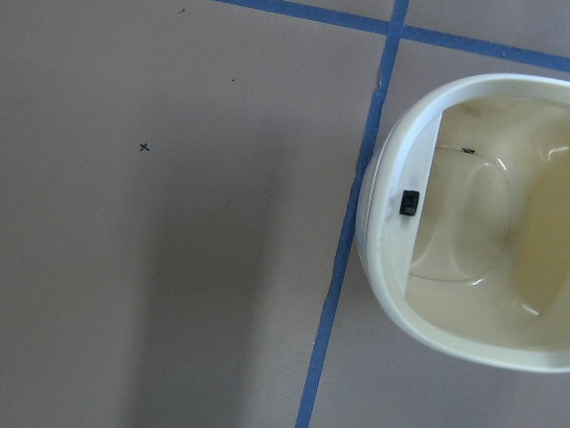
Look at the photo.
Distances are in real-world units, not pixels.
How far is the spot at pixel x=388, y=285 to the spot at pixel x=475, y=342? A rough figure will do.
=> I'd say 5 centimeters.
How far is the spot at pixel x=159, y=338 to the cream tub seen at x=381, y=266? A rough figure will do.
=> I'd say 22 centimeters.
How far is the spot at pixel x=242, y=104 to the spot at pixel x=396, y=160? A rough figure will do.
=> I'd say 17 centimeters.
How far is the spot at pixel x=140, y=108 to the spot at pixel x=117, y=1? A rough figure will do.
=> I'd say 8 centimeters.
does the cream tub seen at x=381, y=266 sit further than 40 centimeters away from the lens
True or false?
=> False
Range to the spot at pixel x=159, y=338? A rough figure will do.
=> The spot at pixel x=159, y=338 sits about 36 centimeters away.
